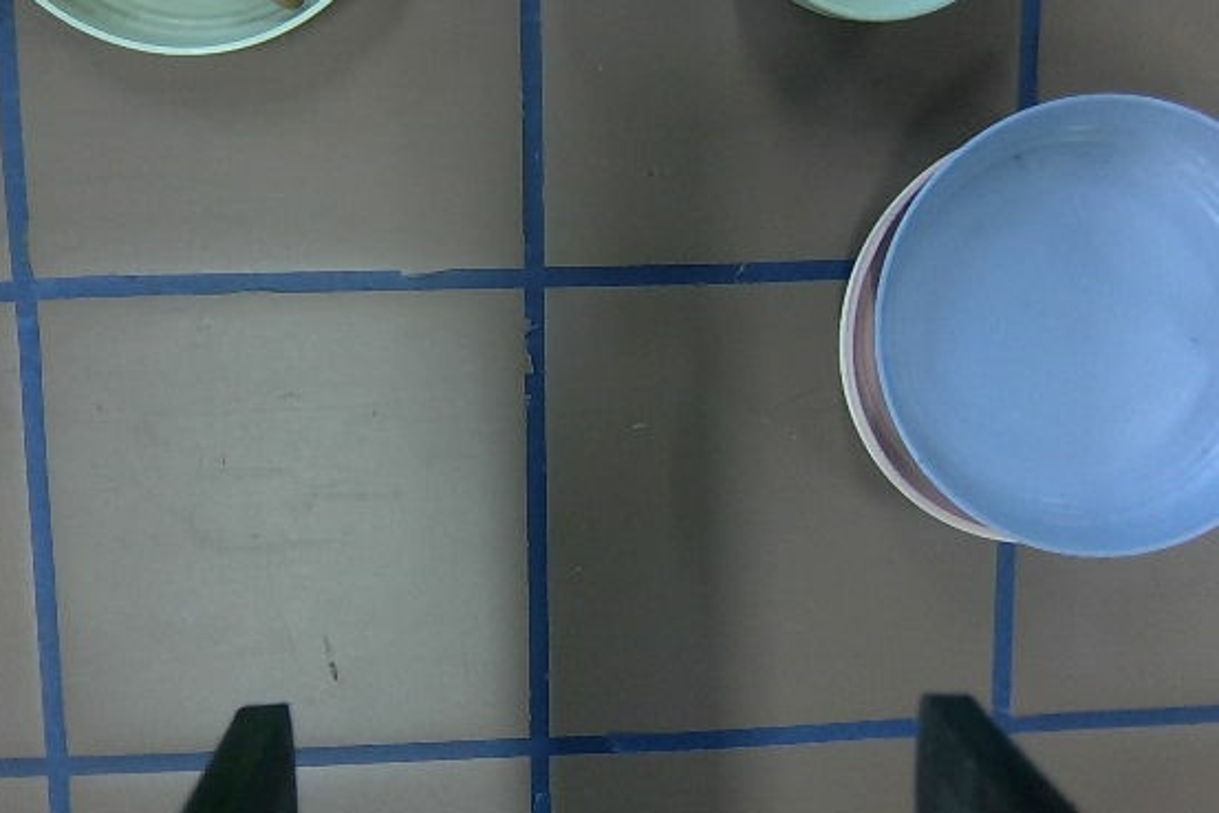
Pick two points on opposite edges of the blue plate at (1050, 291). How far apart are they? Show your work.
Actual span ≈ 20.5 cm
Opposite edges: (1048, 104), (1048, 549)
Span in pixels = 549 - 104 = 445 px
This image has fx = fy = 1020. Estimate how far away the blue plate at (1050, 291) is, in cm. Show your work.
Distance = focal length * actual span / span in pixels = 1020 * 20.5 / 445 = 47.0 cm
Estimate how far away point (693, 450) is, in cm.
51.0
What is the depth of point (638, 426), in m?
0.507
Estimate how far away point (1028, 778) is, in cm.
12.0
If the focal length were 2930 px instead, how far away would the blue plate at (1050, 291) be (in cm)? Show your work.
Distance = focal length * actual span / span in pixels = 2930 * 20.5 / 445 = 135.0 cm
